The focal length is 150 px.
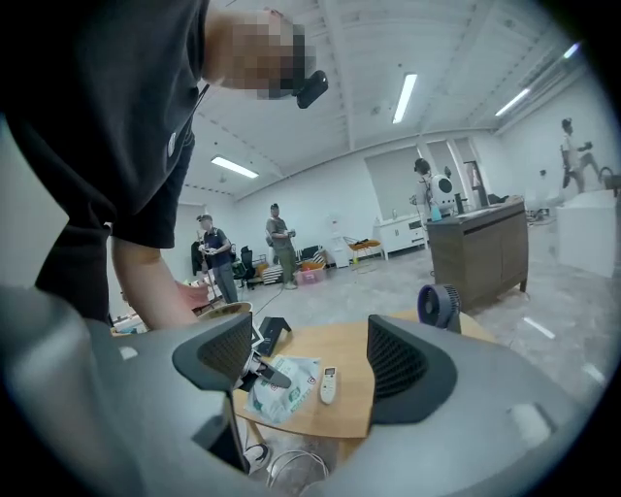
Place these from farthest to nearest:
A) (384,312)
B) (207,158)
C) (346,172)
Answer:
(346,172) > (207,158) > (384,312)

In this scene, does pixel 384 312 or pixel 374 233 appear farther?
pixel 374 233

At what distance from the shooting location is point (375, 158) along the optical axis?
3.167 metres

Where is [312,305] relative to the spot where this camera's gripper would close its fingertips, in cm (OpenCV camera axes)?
(7.7, 77.4, 178.1)

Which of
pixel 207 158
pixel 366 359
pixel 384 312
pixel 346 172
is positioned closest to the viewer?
pixel 366 359

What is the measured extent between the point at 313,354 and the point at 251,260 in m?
3.731

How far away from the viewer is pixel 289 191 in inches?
149.53

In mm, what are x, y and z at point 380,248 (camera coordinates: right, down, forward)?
(1764, 99, 3325)

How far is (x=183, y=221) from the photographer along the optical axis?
2.873m

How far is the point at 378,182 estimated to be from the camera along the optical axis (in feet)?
10.518

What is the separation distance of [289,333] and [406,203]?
12.211 feet

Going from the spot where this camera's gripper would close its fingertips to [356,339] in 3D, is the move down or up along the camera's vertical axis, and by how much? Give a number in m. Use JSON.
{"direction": "down", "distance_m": 0.321}

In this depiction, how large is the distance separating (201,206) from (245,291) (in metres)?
2.555

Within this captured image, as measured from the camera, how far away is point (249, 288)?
3646 millimetres

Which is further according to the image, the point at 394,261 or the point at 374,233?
the point at 374,233

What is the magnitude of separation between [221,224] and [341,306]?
147.55 inches

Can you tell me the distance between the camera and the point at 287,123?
2059mm

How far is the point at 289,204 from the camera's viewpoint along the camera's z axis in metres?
3.832

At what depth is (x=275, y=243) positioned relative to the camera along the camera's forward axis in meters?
2.781

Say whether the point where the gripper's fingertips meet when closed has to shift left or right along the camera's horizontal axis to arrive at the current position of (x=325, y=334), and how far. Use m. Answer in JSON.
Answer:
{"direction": "right", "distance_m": 0.086}

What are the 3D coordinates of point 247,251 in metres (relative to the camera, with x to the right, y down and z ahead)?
(-1.635, 0.219, 3.848)

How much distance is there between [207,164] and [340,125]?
274.7 centimetres

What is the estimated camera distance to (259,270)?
12.394 feet

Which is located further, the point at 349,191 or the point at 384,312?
the point at 349,191

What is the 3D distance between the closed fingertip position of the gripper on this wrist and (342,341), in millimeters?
547

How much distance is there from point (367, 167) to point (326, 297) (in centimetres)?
315.5

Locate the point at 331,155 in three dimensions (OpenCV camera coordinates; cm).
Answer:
(57.5, -214.4, 323.9)
